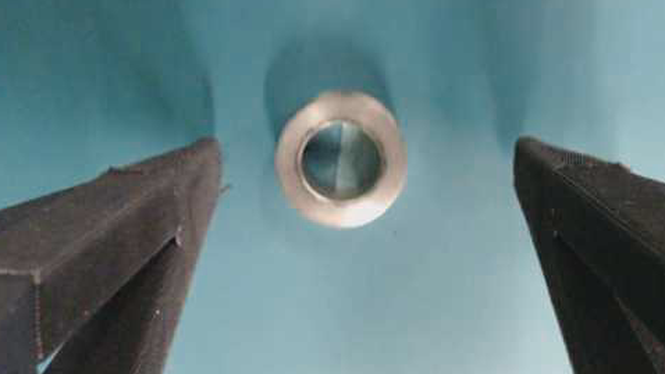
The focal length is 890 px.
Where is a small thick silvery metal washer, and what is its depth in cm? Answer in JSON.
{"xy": [356, 109], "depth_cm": 14.5}
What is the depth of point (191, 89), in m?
0.147
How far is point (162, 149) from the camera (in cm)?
14.8
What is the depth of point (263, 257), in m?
0.152
